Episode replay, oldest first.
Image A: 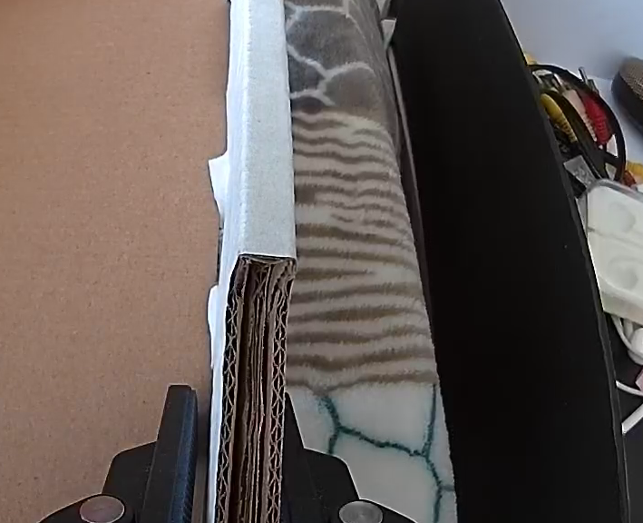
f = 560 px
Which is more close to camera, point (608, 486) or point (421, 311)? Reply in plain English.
In this photo, of point (608, 486) and point (421, 311), the one closer to the camera is point (608, 486).
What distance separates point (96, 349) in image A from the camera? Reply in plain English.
From the lens, point (96, 349) in image A is about 13.0 cm away.
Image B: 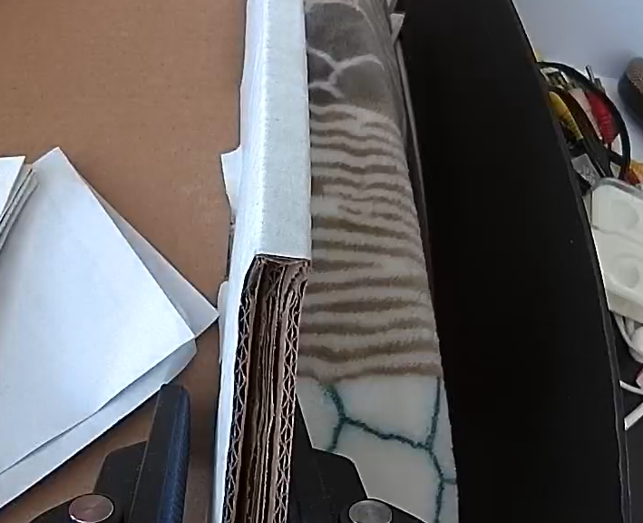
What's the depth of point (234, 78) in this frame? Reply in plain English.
The camera's distance to point (234, 78) comes out to 17.6 cm.
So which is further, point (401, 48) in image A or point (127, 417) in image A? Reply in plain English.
Out of point (401, 48) in image A and point (127, 417) in image A, the one further from the camera is point (401, 48) in image A.
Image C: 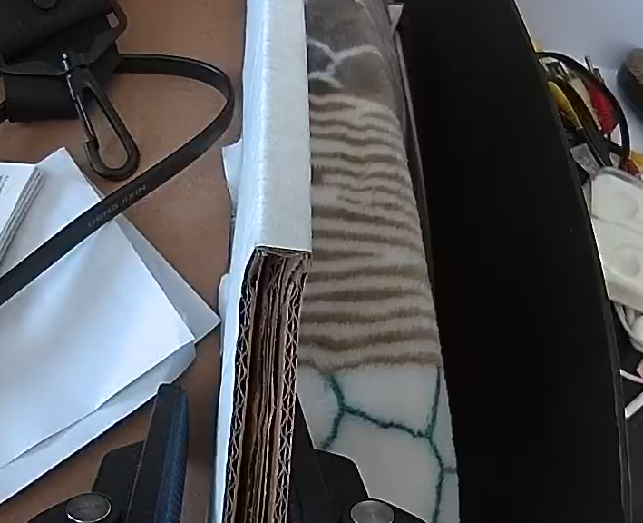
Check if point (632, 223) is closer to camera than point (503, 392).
No.
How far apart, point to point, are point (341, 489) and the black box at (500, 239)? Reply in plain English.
The real-world distance between point (341, 489) and the black box at (500, 239) is approximately 11.4 cm.
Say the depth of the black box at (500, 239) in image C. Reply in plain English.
The distance from the camera to the black box at (500, 239) in image C is 17.7 cm.
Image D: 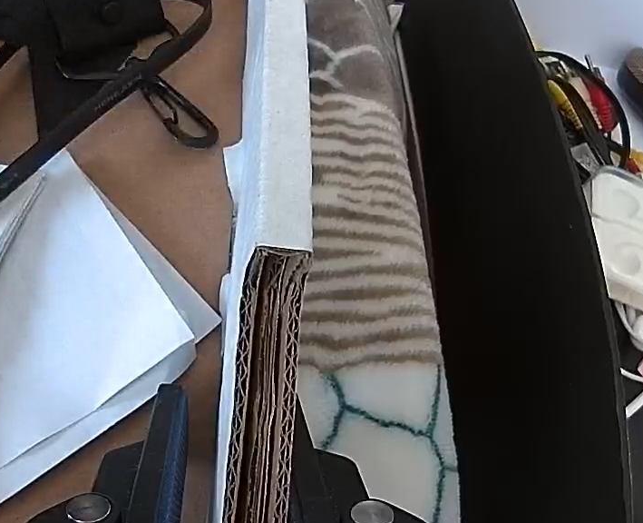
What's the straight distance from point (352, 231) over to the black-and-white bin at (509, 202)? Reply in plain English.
A straight line from point (352, 231) to the black-and-white bin at (509, 202) would be 5.4 cm long.
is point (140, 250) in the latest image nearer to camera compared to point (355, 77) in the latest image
Yes.
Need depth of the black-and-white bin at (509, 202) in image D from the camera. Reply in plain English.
The black-and-white bin at (509, 202) in image D appears at a camera distance of 17.1 cm.
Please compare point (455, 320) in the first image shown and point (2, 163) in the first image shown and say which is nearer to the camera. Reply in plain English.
For point (455, 320) in the first image shown versus point (2, 163) in the first image shown, closer to the camera is point (2, 163) in the first image shown.
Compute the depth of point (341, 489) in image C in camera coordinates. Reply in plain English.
The photo places point (341, 489) in image C at a depth of 8.7 cm.
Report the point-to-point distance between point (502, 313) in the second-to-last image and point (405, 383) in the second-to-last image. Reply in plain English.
Point (405, 383) in the second-to-last image lies at a distance from point (502, 313) in the second-to-last image of about 4.9 cm.
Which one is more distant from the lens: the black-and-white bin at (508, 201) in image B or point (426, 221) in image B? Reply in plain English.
Ranking the black-and-white bin at (508, 201) in image B and point (426, 221) in image B by depth, the farther comes out as point (426, 221) in image B.
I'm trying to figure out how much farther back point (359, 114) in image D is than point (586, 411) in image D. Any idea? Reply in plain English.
The front-to-back separation from point (586, 411) in image D back to point (359, 114) in image D is 5.9 cm.
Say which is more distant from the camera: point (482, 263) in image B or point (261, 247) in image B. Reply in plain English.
Of point (482, 263) in image B and point (261, 247) in image B, the one sitting further away is point (482, 263) in image B.
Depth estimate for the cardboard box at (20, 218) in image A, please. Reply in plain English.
The cardboard box at (20, 218) in image A sits 14.3 cm from the camera.
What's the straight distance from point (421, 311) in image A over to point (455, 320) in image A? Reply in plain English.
The vector from point (421, 311) in image A to point (455, 320) in image A has a length of 5.5 cm.
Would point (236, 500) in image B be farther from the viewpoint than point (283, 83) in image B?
No.
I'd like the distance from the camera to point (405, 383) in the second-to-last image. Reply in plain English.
Along the camera's viewing axis, point (405, 383) in the second-to-last image is 14.1 cm out.
